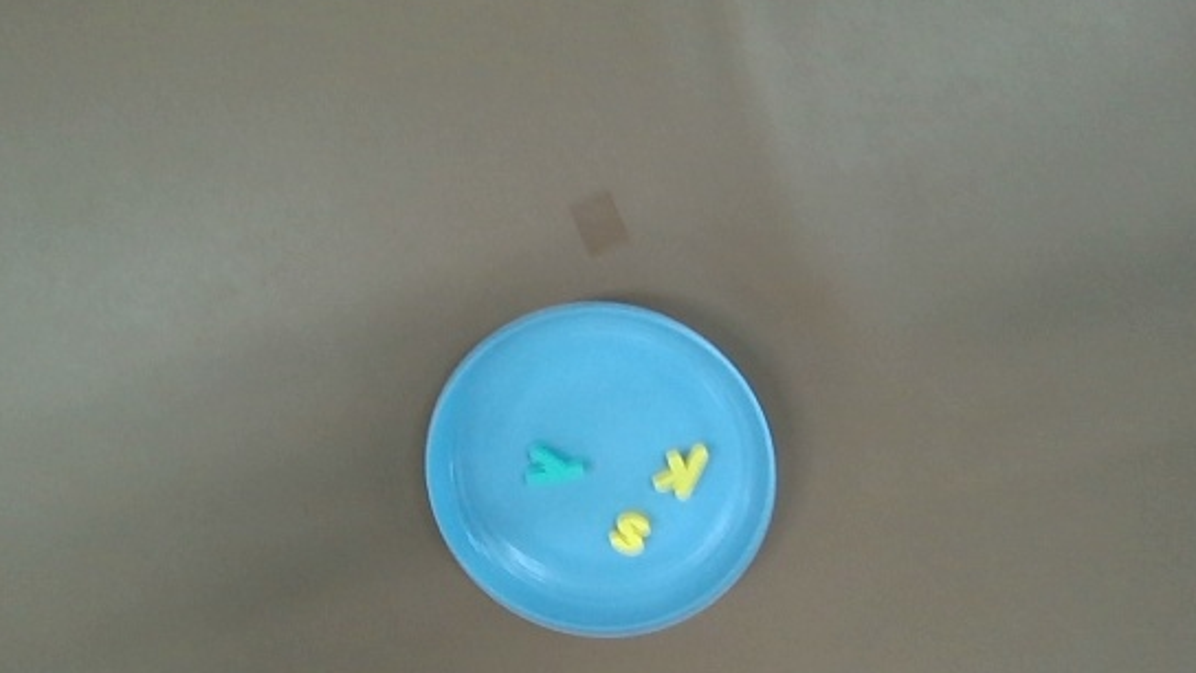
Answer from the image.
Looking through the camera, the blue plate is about 488 mm away.
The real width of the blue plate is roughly 197 mm.
